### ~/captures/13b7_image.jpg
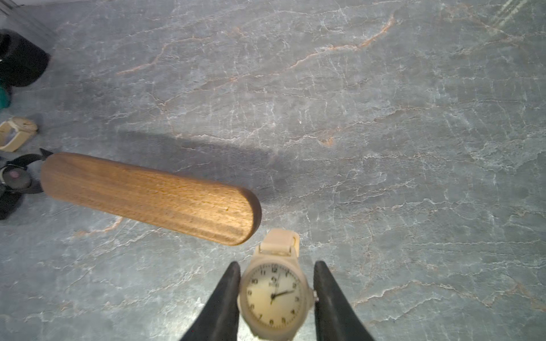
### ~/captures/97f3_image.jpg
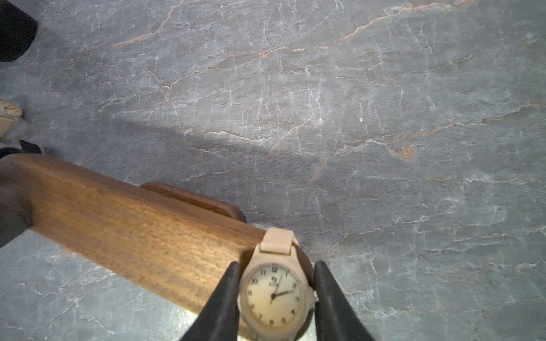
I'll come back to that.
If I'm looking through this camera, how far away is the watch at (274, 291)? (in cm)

Approximately 7.5 centimeters

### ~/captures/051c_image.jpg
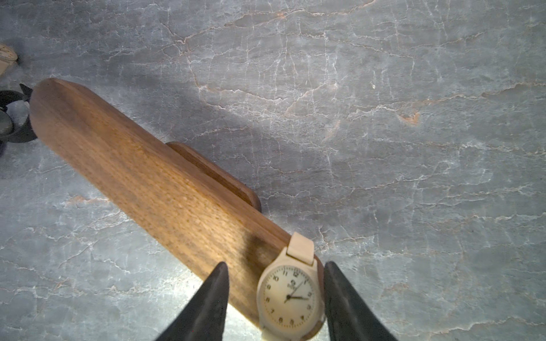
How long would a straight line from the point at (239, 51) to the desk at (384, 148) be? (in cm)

Approximately 18.9 centimeters

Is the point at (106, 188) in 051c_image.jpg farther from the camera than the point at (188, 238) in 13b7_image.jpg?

No

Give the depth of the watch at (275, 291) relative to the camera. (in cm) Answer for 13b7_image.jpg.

Approximately 7.5 centimeters

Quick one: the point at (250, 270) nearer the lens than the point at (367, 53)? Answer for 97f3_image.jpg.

Yes

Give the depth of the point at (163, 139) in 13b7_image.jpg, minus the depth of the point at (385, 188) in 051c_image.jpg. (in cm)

11.9 centimeters

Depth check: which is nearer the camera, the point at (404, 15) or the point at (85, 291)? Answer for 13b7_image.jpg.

The point at (85, 291)

